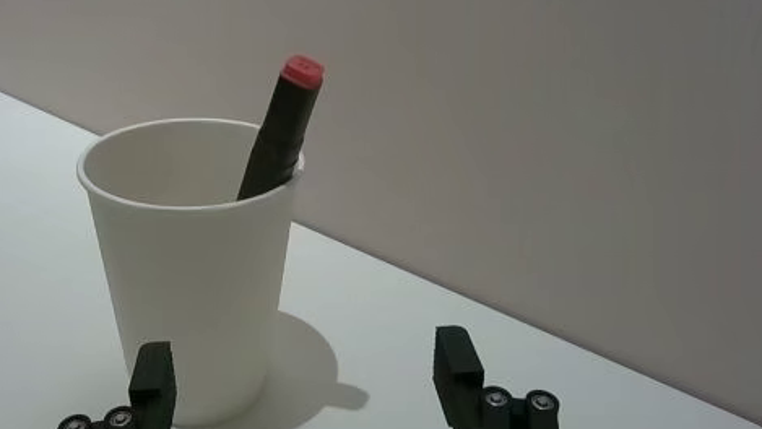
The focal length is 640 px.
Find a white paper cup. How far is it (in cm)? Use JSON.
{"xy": [192, 257], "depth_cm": 22.5}
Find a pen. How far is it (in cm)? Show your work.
Location: (280, 138)
Opposite edges: (261, 194), (307, 57)
Size in pixels = √((307 − 261)² + (194 − 57)²) = 145 px
Real size ≈ 5.3 cm
Depth = focal length × real size ÷ size in pixels = 640 × 5.3 ÷ 145 = 23.4 cm
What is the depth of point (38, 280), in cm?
36.0
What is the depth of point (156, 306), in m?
0.24
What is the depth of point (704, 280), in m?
0.26
